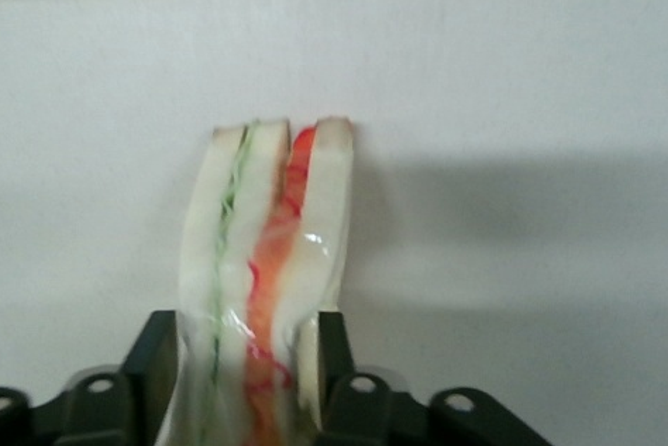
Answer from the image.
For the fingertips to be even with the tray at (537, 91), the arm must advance 3.2 cm.
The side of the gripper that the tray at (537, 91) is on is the right.
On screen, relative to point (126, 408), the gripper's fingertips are higher.
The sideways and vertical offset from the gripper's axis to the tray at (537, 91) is 9.6 cm to the right and 7.2 cm up.
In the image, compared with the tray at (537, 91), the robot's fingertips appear lower.
